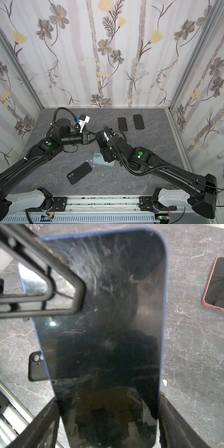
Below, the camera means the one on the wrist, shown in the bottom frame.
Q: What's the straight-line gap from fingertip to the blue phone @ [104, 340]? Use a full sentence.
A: The gap from the gripper tips to the blue phone @ [104, 340] is around 5.2 cm.
